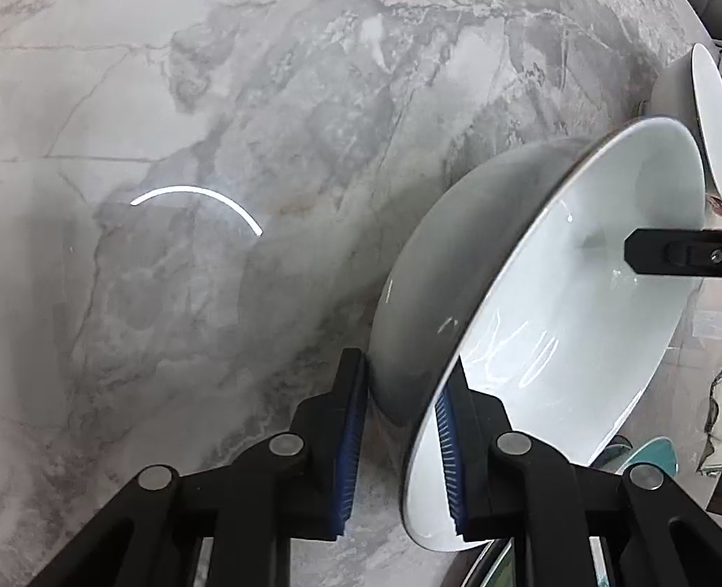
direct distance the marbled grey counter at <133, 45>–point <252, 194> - 66 millimeters
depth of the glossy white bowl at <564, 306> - 183 millimeters
